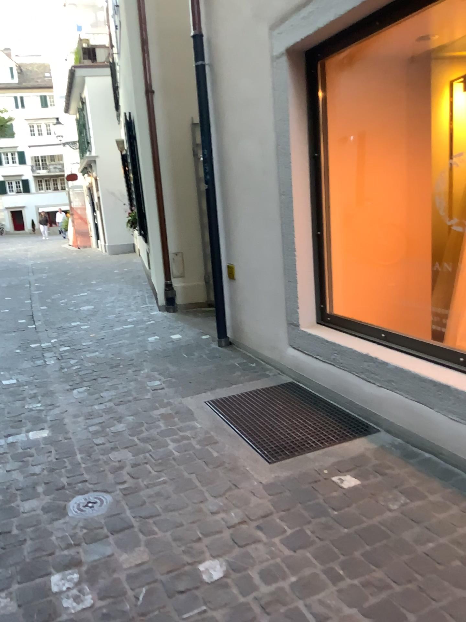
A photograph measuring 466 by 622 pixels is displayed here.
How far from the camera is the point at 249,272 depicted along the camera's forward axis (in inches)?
155

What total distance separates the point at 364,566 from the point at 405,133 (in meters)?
2.71

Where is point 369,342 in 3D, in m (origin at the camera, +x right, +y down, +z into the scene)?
(0.76, 0.21, 2.86)

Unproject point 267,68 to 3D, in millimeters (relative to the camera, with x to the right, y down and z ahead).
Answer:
(220, -1483, 3242)

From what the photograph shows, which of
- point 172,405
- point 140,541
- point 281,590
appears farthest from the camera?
point 172,405

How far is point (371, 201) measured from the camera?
341 cm

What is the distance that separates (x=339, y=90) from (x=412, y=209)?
96 cm

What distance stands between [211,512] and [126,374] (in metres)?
2.01

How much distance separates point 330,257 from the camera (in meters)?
3.36

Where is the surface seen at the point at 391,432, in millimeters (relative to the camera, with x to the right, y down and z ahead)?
(799, 645, 2596)

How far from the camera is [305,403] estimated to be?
315cm

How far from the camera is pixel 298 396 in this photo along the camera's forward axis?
3281mm

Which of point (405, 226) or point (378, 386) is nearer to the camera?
point (378, 386)

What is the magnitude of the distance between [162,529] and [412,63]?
3131 millimetres

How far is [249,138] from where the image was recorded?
3.60m

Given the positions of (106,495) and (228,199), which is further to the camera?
(228,199)

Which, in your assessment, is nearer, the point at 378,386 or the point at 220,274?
the point at 378,386

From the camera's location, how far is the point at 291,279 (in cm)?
339

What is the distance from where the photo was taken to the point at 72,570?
1.79 meters

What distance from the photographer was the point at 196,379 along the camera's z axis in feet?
12.2

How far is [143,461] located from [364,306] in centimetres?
182

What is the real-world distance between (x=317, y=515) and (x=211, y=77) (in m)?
3.45

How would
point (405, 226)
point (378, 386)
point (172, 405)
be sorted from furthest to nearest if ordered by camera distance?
point (405, 226)
point (172, 405)
point (378, 386)
